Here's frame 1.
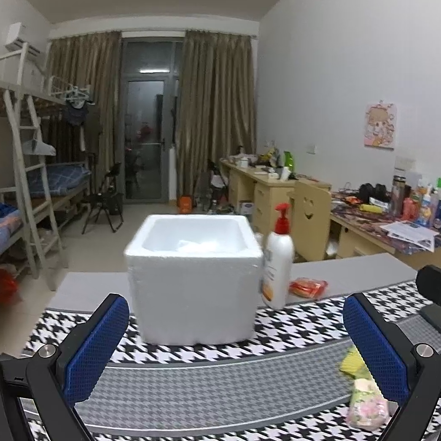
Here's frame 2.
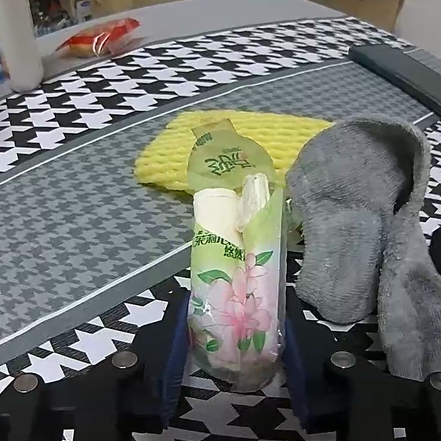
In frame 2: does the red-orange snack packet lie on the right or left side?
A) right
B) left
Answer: B
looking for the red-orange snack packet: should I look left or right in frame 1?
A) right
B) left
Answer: A
